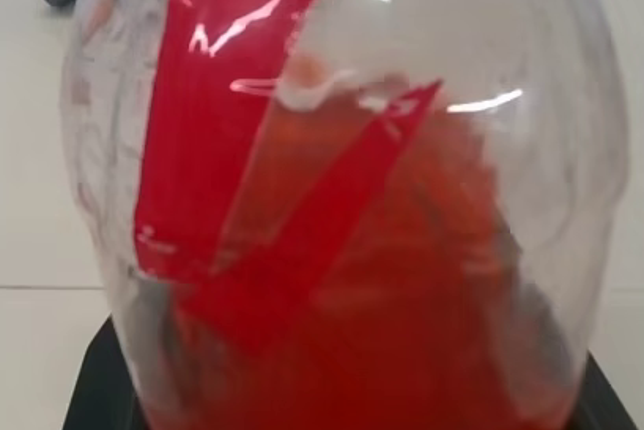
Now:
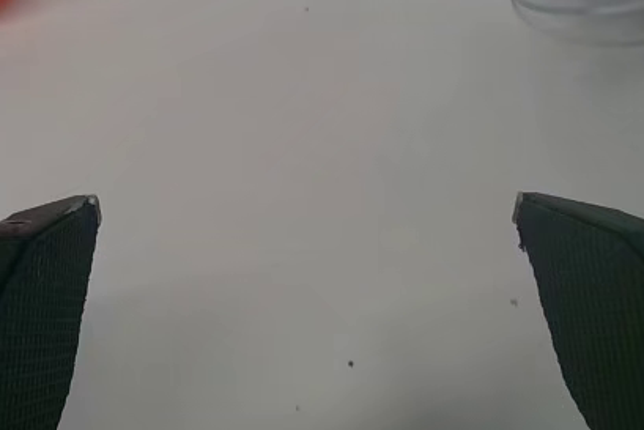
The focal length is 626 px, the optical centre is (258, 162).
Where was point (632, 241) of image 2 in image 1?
on the gripper
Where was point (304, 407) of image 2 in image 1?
out of view
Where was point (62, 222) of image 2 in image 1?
on the gripper
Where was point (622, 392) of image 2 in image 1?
on the gripper
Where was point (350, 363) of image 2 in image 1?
out of view
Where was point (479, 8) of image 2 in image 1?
out of view
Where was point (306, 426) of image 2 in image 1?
out of view
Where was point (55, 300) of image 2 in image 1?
on the gripper
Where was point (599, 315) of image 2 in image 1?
on the gripper
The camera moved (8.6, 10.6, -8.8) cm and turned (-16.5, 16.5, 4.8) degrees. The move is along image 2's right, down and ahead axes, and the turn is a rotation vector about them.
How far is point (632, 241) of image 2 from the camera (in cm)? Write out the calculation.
Match in image 1: it moves with the camera, so can't triangulate
Depth: about 7.6 cm
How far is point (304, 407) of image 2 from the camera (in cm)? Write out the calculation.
Match in image 1: out of view, so can't triangulate
Depth: about 13.4 cm
